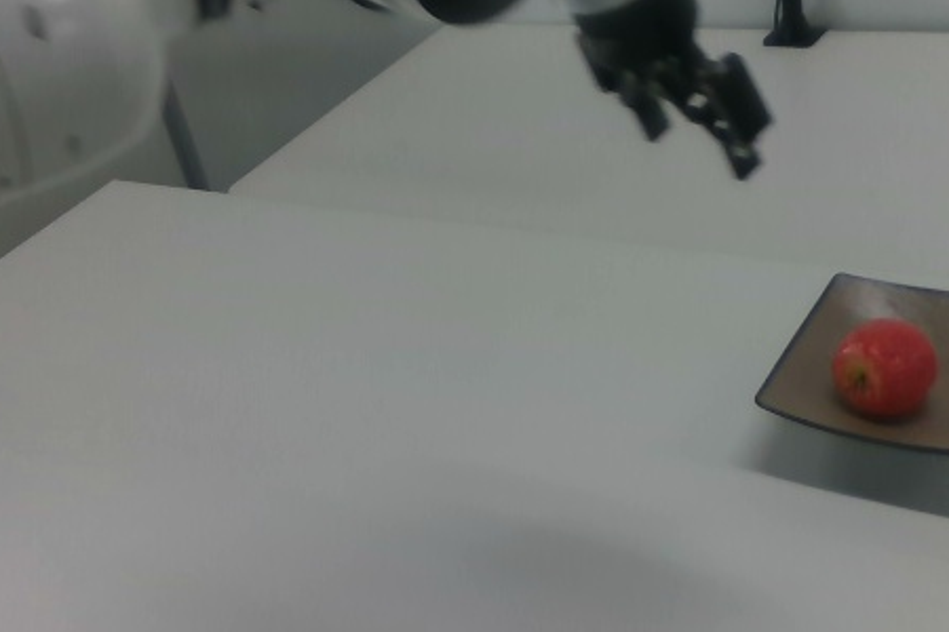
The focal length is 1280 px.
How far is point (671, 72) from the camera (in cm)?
81.1
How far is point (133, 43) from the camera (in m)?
0.557
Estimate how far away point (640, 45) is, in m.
0.784
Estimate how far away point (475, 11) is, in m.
0.676
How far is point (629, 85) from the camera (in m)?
0.859
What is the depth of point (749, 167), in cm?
84.9
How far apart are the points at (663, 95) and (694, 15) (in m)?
0.056
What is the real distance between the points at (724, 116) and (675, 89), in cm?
4.1
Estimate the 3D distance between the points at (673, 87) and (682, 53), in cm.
3.1
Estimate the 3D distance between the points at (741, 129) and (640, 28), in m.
0.092
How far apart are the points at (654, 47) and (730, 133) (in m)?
0.076
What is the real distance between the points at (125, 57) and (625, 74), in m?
0.380
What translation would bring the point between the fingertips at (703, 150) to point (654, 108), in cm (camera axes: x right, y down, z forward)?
-3.2, -3.2, 1.7
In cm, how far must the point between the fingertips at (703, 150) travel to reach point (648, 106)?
5.1
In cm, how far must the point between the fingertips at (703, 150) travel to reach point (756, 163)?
5.6
